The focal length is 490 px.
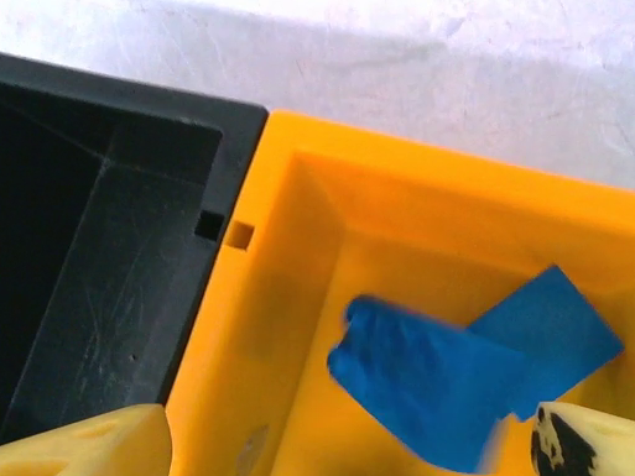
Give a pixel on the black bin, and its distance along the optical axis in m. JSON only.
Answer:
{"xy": [76, 233], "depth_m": 0.227}

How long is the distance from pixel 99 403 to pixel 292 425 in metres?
0.085

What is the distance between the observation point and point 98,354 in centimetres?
21.1

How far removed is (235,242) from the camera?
123 millimetres

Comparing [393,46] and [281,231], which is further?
[393,46]

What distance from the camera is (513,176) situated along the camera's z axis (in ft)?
0.368

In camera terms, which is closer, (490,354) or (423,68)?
(490,354)

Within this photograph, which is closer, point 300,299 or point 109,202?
point 300,299

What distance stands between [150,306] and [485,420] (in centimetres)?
14.2

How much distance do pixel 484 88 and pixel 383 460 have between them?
15.1 centimetres

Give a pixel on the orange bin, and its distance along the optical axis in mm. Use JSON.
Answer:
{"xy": [311, 195], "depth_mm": 144}

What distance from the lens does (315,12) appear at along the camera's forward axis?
22.4 centimetres

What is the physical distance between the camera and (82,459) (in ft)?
0.231

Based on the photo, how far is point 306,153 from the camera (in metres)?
0.126

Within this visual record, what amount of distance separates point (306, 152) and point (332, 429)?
0.108 m

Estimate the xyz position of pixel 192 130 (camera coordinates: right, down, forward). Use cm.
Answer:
(-3.5, -3.1, 14.1)

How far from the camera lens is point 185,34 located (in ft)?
0.785

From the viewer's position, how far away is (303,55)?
22.1 cm

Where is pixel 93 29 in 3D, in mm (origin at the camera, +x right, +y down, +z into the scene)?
(-114, -107, 254)
